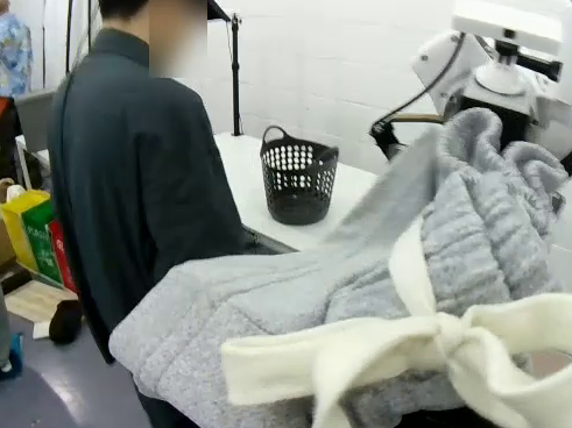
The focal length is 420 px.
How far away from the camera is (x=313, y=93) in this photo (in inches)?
78.15

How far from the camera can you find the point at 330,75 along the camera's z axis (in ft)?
6.193

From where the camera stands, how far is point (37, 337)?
6.094 ft

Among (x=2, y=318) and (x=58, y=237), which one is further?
(x=58, y=237)

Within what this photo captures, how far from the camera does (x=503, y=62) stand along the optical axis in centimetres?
25.6

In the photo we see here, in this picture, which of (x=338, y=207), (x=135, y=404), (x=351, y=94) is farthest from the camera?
(x=351, y=94)

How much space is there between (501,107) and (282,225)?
3.213ft

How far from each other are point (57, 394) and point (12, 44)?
2.214m

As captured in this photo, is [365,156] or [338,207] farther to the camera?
[365,156]

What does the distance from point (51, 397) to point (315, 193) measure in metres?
1.492

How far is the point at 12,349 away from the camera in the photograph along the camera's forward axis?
67.58 inches

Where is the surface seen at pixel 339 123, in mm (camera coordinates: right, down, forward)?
(255, -429, 1961)

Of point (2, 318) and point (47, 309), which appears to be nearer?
point (2, 318)

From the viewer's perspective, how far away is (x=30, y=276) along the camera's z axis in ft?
7.344

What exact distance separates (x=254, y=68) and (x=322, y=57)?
1.417ft

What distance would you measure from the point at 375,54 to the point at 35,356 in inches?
85.04

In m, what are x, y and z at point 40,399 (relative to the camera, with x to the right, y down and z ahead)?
(-1.108, 0.842, 1.545)

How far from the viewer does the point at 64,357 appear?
69.61 inches

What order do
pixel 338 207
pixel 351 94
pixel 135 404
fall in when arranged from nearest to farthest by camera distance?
pixel 338 207
pixel 135 404
pixel 351 94

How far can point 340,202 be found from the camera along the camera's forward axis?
4.377 ft

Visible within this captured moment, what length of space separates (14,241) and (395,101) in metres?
2.259

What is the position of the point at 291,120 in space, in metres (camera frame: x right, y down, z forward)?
(0.030, -0.483, 2.134)

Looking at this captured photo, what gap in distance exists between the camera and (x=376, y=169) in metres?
1.922
